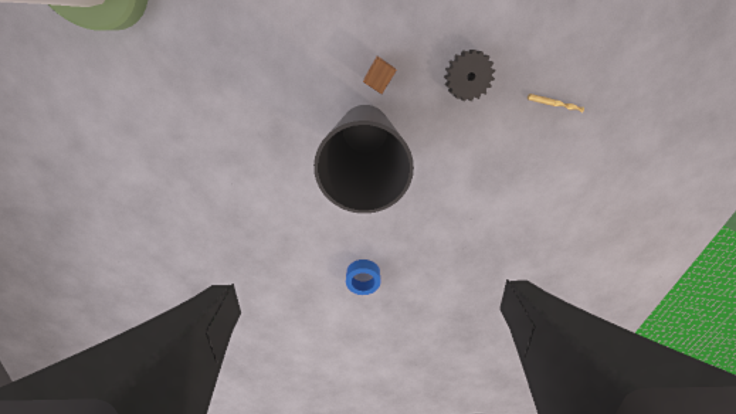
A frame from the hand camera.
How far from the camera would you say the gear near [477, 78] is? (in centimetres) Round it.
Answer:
~31 centimetres
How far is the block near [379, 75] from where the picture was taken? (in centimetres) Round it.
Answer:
~29 centimetres
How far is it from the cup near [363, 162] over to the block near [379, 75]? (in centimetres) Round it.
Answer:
~9 centimetres
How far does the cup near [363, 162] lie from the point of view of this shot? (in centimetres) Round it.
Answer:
~33 centimetres
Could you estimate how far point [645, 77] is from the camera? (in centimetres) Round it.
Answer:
~32 centimetres
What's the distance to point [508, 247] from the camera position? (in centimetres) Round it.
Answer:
~42 centimetres
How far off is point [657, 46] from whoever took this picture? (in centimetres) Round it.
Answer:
~30 centimetres
